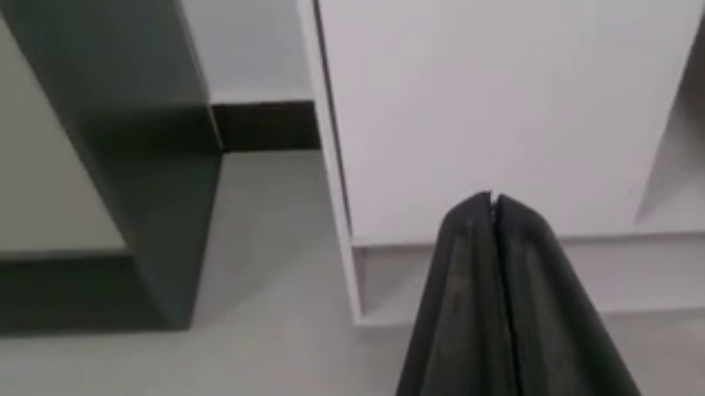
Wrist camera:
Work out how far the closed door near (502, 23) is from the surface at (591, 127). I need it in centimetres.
10.6 cm
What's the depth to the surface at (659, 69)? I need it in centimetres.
43.4 cm
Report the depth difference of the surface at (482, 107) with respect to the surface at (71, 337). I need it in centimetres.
-20.9 cm
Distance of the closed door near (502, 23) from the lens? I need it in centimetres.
41.4 cm
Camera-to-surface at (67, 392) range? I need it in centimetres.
63.6 cm
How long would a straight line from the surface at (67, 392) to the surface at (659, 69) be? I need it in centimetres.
53.9 cm
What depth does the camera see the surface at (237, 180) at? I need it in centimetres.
77.8 cm
